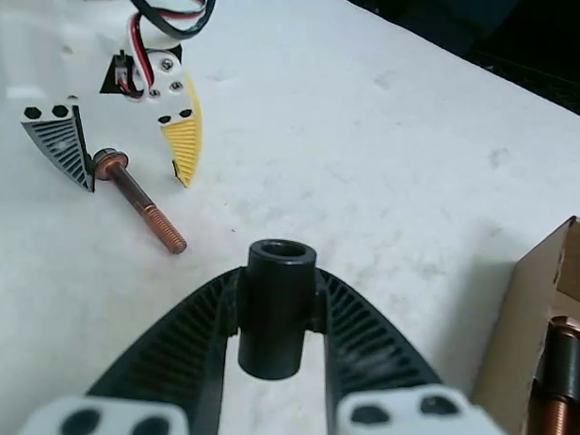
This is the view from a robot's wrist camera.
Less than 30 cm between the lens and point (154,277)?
Yes.

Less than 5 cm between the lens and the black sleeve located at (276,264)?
No.

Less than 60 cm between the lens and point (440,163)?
Yes.

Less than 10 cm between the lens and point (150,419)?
Yes.

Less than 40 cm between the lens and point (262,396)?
Yes.

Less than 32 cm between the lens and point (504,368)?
Yes.

